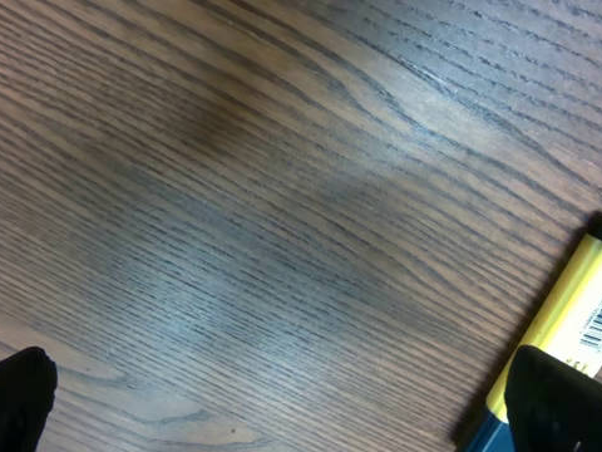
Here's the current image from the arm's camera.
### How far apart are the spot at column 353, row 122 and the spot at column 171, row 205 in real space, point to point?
7.2 cm

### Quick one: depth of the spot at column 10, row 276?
16.1 cm

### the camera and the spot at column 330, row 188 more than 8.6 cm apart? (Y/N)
Y

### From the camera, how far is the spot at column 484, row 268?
15.4 cm

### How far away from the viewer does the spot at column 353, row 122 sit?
13.7 cm

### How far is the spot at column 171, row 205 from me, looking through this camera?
14.8 cm

